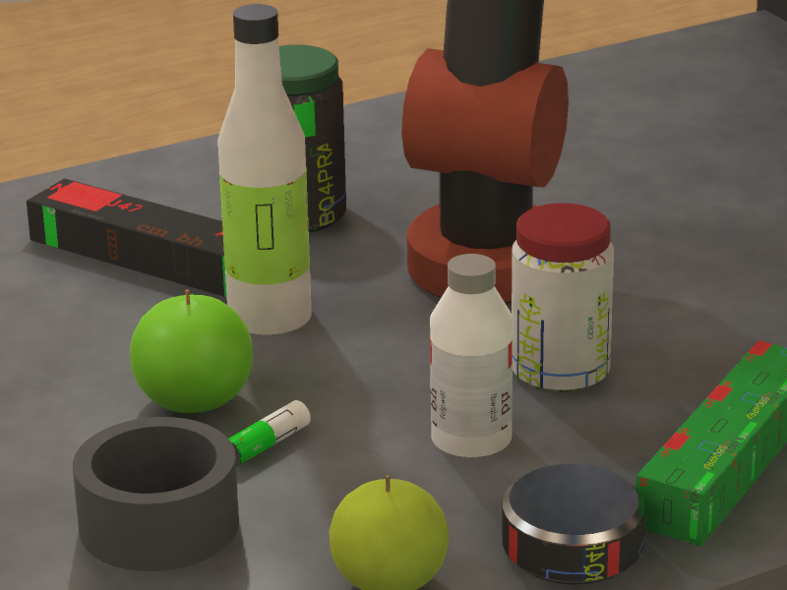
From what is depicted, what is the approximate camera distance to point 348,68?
4.138 metres

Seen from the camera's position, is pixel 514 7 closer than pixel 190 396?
No

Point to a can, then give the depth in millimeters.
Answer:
(573, 523), 1349 millimeters

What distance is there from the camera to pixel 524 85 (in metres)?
1.603

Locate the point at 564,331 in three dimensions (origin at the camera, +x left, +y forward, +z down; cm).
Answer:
(-11.3, 152.0, 2.4)

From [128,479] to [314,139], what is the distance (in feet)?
1.259

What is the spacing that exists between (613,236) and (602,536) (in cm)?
45.4

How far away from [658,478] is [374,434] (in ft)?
0.696

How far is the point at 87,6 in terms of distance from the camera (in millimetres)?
4431

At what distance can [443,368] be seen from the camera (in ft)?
4.783

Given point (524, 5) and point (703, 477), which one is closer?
point (703, 477)

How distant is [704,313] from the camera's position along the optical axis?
164.4 cm

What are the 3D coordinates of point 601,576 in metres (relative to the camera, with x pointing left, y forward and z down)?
(-0.122, 1.351, 0.165)

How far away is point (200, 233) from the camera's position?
1.692 metres

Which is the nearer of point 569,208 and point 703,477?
point 703,477

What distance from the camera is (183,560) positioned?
4.512 ft

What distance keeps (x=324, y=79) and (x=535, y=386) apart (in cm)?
31.3

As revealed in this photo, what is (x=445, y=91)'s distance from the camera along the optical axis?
5.300 ft
